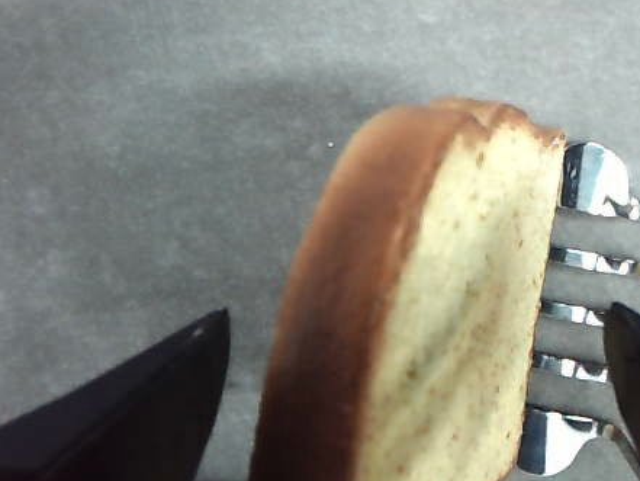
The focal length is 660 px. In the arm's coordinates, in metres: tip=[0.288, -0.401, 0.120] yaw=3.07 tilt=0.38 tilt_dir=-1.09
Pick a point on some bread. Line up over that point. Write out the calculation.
Bread: pixel (392, 414)
Where the gripper would land: (416, 327)
Error right in the picture ~ 0.002 m
Error up in the picture ~ -0.007 m
Picture right, in the arm's axes = (cos(yaw), sin(yaw)) = (cos(3.07), sin(3.07)) = (-0.997, 0.072)
Picture up, in the arm's axes = (-sin(yaw), cos(yaw)) = (-0.072, -0.997)
Move = error right * picture right + error up * picture up = 0.002 * (-0.997, 0.072) + (-0.007) * (-0.072, -0.997) = (-0.001, 0.007) m
New position = tip + move = (0.288, -0.401) + (-0.001, 0.007) = (0.287, -0.394) m
Distance to move = sqrt((-0.001)**2 + 0.007**2) = 0.007 m
Lined up to begin with (within 0.02 m)? 0.007 < 0.02, so yes
